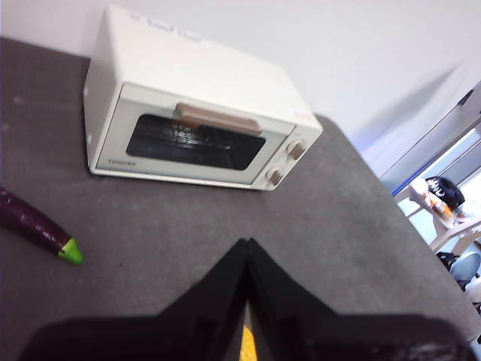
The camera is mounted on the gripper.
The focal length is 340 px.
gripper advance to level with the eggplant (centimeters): 26.7
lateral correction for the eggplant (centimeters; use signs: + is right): -27.3
